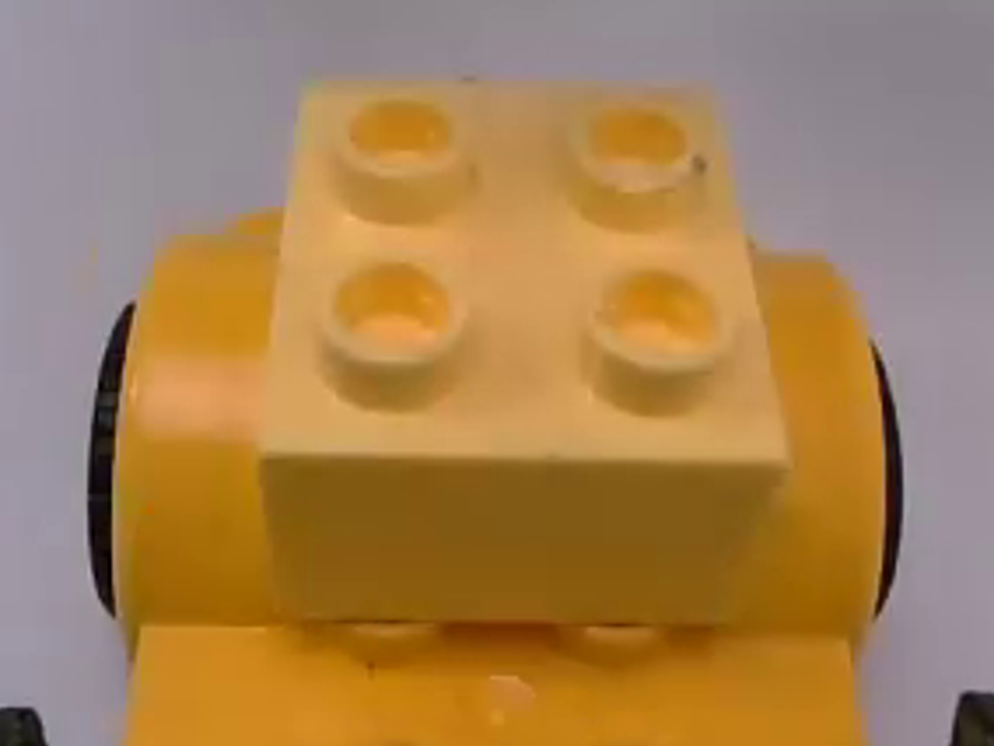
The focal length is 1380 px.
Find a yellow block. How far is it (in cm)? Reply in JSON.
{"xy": [516, 369], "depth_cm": 8.7}
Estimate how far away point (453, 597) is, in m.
0.093
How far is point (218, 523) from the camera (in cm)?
9.7
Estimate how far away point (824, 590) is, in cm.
9.9
